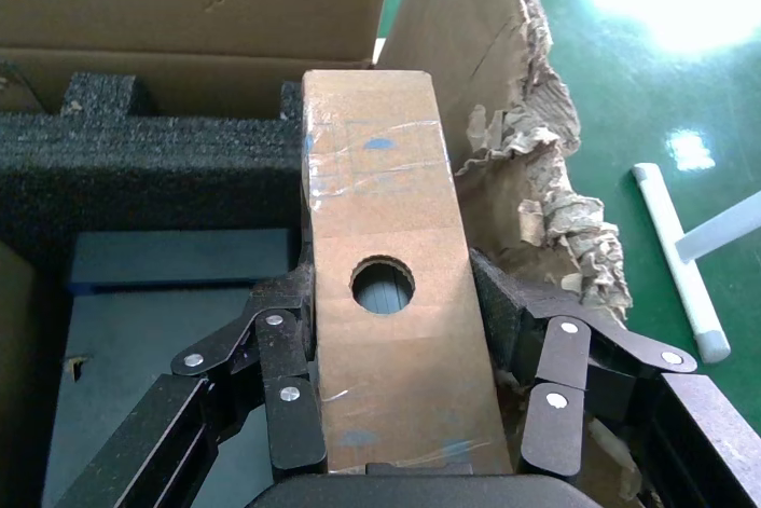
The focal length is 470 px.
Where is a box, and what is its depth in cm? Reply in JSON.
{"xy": [406, 381], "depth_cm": 12.9}
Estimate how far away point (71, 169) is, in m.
0.275
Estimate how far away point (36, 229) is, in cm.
32.1
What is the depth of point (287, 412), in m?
0.087
